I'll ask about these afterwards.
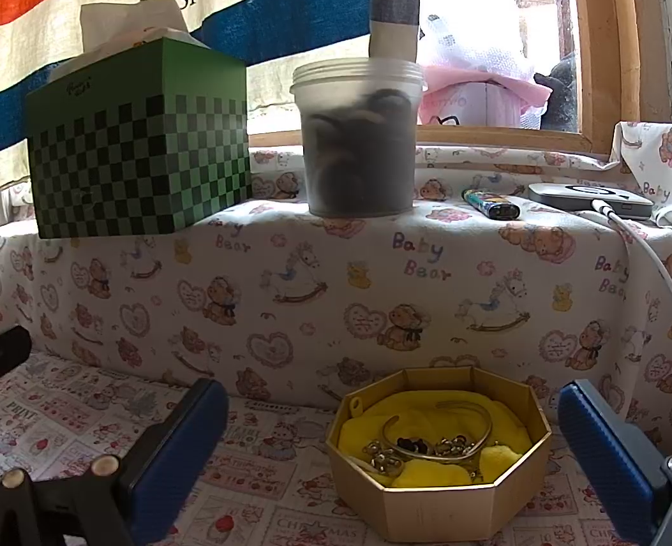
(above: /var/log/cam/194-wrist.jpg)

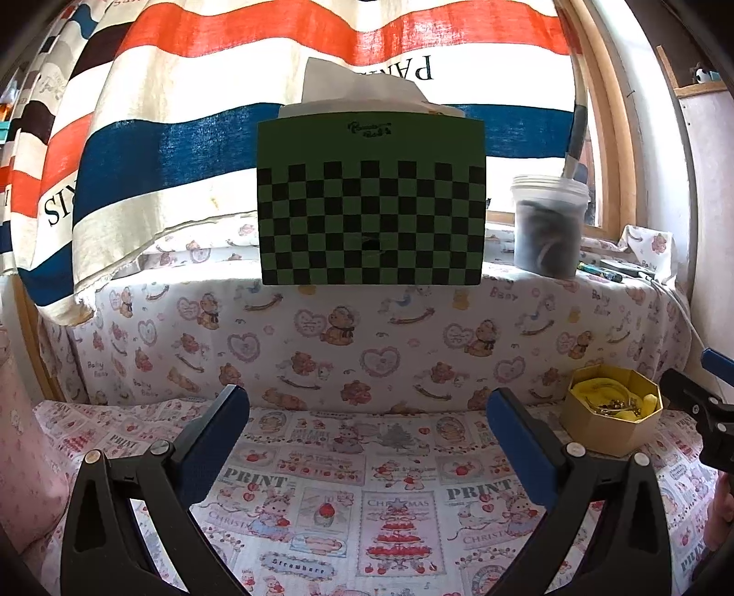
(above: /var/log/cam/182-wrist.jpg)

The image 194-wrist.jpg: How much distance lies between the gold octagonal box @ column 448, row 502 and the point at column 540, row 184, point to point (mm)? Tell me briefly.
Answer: Roughly 255 millimeters.
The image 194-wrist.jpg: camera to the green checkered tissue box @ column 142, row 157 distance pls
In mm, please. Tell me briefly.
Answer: 235 millimeters, roughly.
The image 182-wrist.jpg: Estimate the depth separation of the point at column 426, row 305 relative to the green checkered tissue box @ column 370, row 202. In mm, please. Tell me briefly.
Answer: The gap is 48 millimeters.
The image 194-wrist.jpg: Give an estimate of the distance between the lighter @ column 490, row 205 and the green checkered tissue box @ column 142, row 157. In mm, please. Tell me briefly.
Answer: Looks like 236 millimeters.
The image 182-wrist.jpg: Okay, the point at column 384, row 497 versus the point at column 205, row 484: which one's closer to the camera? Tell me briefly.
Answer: That would be the point at column 205, row 484.
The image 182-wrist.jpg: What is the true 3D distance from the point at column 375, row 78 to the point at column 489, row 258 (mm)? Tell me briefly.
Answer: Estimated: 249 millimeters.
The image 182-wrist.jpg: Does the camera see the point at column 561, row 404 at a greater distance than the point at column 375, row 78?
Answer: Yes.
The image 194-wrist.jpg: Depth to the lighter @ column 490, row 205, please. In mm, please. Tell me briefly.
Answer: Roughly 239 millimeters.
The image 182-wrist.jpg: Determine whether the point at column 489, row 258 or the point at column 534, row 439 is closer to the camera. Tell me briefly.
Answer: The nearer one is the point at column 534, row 439.
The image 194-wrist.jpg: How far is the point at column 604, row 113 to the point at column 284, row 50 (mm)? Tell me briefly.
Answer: The distance is about 318 millimeters.
